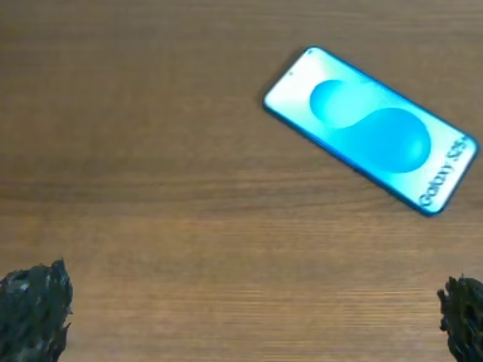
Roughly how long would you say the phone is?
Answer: roughly 15.8 centimeters
